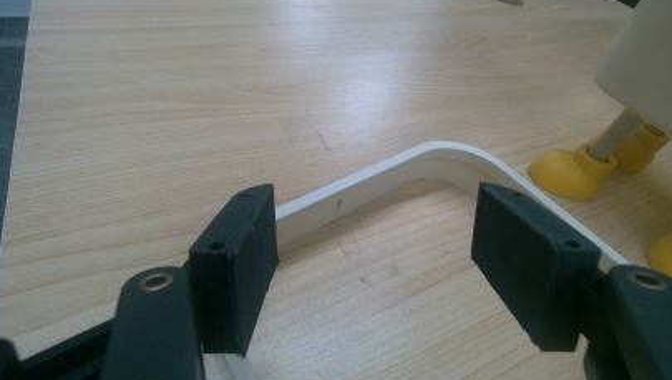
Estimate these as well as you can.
- What depth does the camera see the point at x=384, y=150 at? Reply in plain English.
- The point at x=384, y=150 sits about 0.246 m away.
- How far away from the viewer does the point at x=90, y=45 sit? Reply in plain English.
- The point at x=90, y=45 sits about 0.268 m away.
- Taking the point at x=493, y=264 as the closer one, how much farther is the point at x=543, y=369? Reply in plain English.
- Depth difference is 0.071 m.
- What depth does the camera see the point at x=304, y=34 at? Reply in plain English.
- It's roughly 0.335 m from the lens.
